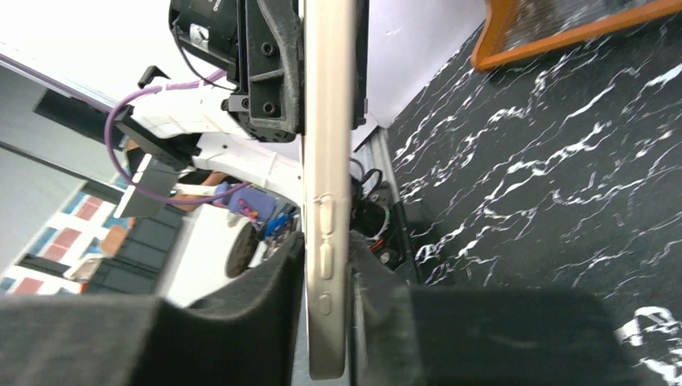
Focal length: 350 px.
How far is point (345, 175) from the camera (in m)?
0.099
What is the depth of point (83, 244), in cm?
271.9
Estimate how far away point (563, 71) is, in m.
0.440
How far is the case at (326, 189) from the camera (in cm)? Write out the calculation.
Actual size ~ 1.3 cm
Edge pixels: (304, 189), (349, 189)
Size in pixels = 349 - 304 = 45 px
Depth = focal length * actual size / size in pixels = 350 * 1.3 / 45 = 10.1 cm
